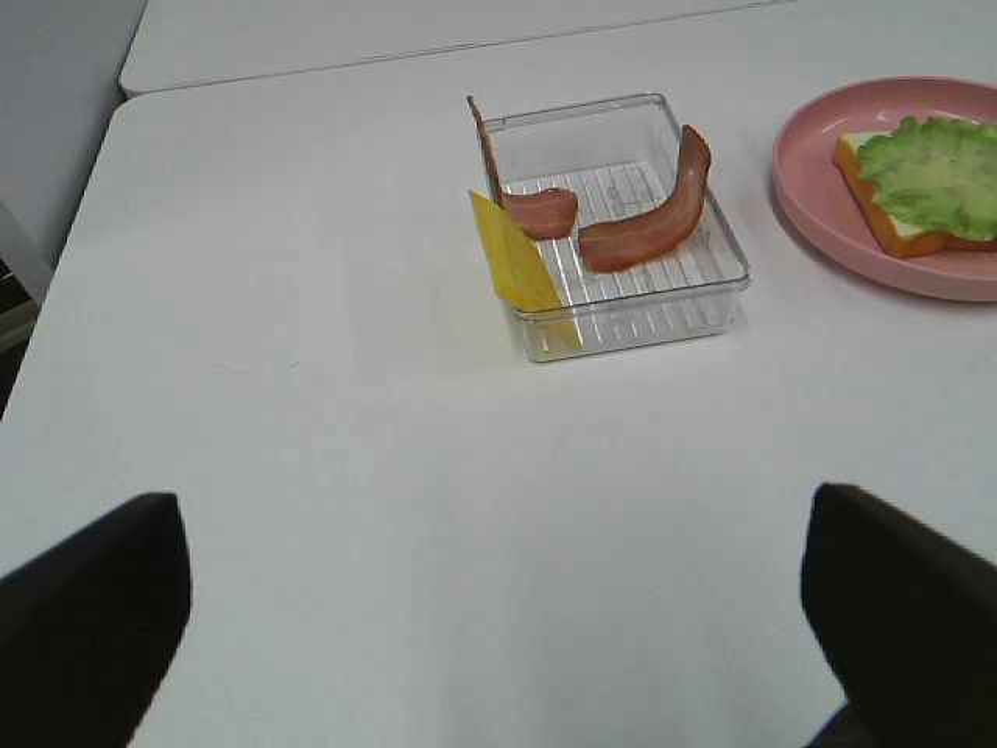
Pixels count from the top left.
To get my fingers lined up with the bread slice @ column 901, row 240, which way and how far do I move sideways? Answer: My estimate is 25 centimetres to the right.
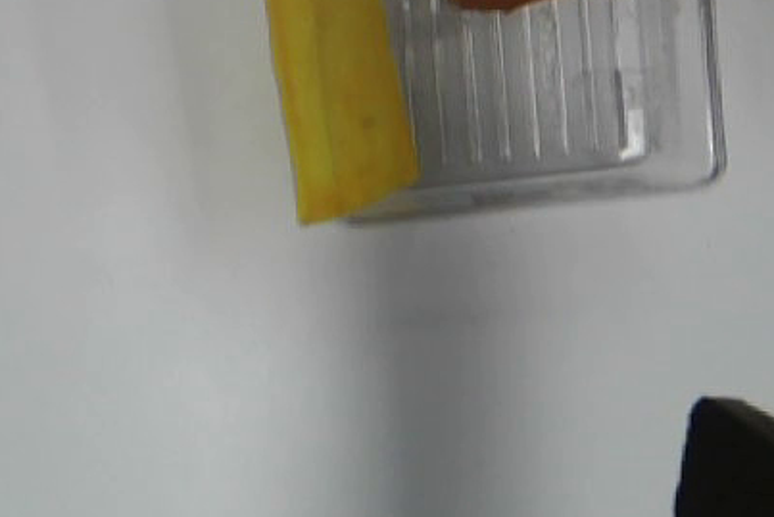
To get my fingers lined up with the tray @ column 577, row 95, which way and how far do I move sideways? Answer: My estimate is 11 centimetres to the right.
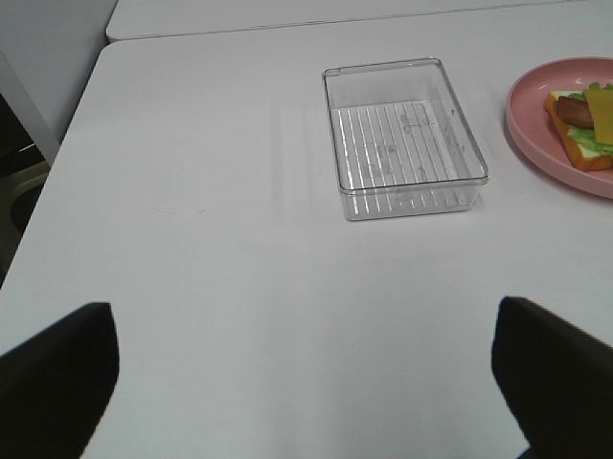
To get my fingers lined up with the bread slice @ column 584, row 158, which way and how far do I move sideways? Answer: My estimate is 27 centimetres to the right.
